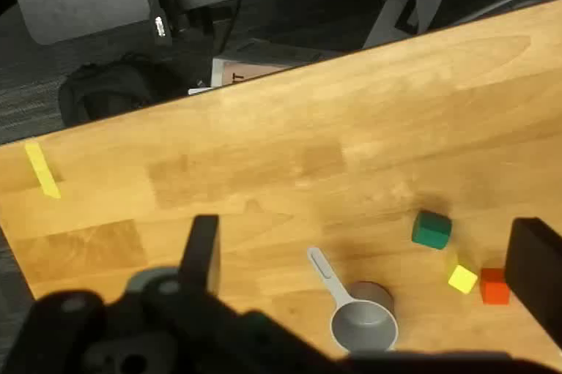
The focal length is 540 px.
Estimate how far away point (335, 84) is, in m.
0.64
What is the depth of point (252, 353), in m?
0.09
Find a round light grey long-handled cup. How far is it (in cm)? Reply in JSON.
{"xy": [363, 317], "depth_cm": 73.9}
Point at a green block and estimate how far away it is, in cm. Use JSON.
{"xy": [431, 225], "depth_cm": 64.1}
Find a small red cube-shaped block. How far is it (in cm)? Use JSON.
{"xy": [492, 291], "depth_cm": 65.2}
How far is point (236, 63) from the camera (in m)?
1.08
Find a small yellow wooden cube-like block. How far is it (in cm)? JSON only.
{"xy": [463, 279], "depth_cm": 65.3}
